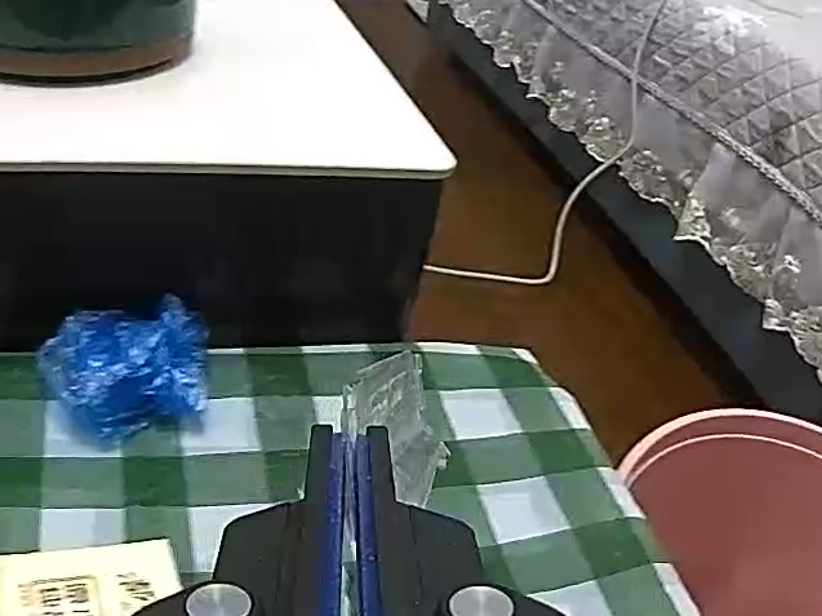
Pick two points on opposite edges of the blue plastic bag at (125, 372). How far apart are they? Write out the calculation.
True size ≈ 5.1 cm
Opposite edges: (115, 312), (136, 429)
Size in pixels = sqrt((136 - 115)^2 + (429 - 312)^2) = 119 px
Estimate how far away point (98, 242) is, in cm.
32.5
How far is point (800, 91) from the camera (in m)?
0.734
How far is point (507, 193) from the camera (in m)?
1.252
